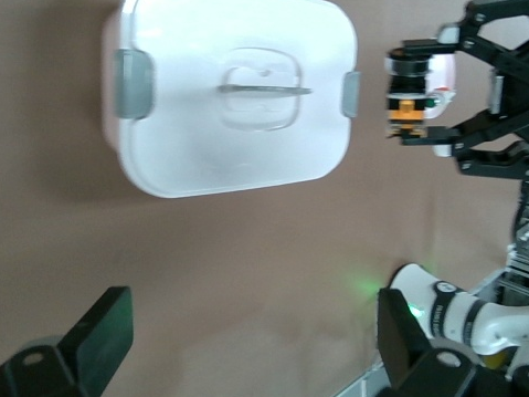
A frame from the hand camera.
- If the centre marker had to be moved to sit on the switch @ (406,96), should the marker go left or right?
- Right
- From the viewpoint of someone looking out from the camera, is the switch @ (406,96) on their right or left?
- Right
